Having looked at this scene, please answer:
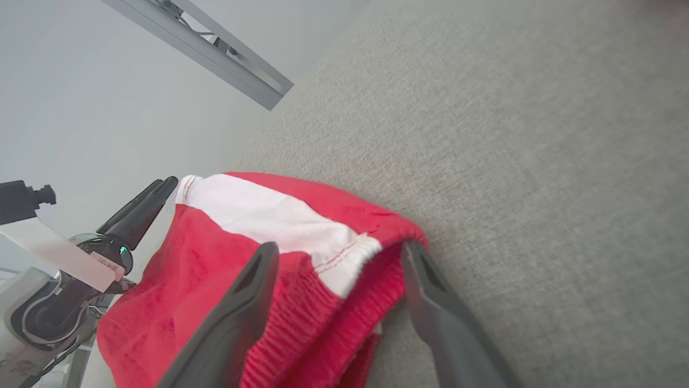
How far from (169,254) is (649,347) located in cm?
28.9

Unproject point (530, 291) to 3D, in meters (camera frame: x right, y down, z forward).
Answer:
(0.061, 0.032, 0.100)

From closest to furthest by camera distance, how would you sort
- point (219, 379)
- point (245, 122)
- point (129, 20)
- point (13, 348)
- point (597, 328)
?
point (219, 379) < point (597, 328) < point (13, 348) < point (129, 20) < point (245, 122)

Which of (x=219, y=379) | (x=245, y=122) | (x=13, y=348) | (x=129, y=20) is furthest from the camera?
(x=245, y=122)

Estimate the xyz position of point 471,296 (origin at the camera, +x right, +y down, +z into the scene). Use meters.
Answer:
(0.046, 0.037, 0.111)

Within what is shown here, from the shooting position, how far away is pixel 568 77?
0.125 metres

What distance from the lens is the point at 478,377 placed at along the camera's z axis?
61 mm

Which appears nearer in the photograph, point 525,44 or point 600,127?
point 600,127

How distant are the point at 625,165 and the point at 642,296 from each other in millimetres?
41

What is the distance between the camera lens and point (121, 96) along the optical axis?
1.697ft

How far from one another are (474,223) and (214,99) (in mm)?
543

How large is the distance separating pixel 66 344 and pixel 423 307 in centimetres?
31.1

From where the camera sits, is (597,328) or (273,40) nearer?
(597,328)

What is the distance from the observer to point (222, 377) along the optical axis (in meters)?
0.062

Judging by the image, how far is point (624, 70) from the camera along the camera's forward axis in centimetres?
11.1

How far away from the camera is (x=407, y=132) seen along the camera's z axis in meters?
0.174

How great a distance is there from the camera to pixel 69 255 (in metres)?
0.230

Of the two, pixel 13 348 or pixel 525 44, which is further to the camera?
pixel 13 348

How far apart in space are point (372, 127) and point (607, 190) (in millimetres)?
128

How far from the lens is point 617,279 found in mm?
88

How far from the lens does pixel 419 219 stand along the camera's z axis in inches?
5.56

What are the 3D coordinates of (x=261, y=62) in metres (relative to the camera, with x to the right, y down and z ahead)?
(-0.142, -0.224, 0.517)

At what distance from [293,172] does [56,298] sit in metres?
0.216
